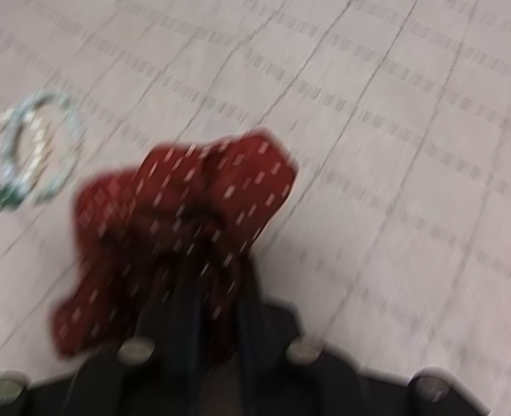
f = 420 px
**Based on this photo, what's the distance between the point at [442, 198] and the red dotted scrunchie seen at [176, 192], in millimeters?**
104mm

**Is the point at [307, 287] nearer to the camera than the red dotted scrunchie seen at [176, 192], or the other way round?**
the red dotted scrunchie seen at [176, 192]

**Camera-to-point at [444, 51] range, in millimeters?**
191mm

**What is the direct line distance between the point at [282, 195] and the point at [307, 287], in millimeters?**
40mm

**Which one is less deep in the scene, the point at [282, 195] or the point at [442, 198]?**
the point at [282, 195]

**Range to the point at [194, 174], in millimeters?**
124mm

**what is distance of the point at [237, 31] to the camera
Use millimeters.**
215mm

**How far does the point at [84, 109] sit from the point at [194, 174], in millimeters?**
118mm

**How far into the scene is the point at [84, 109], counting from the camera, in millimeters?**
206mm

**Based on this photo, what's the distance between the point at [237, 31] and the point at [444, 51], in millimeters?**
113mm

